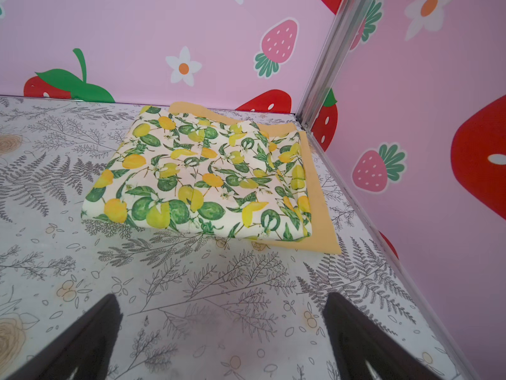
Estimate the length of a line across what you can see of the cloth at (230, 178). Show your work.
Actual span ≈ 22.7 cm
Opposite edges: (109, 161), (307, 190)
Apparent span = √((307 - 109)² + (190 - 161)²) = 200 px
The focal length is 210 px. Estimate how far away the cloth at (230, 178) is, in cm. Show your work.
Depth = focal length × actual span / apparent span = 210 × 22.7 / 200 = 23.8 cm
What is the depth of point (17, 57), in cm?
34.7
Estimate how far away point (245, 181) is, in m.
0.246
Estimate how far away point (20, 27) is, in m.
0.324
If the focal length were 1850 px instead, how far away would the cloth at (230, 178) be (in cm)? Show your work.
Depth = focal length × actual span / apparent span = 1850 × 22.7 / 200 = 210.0 cm
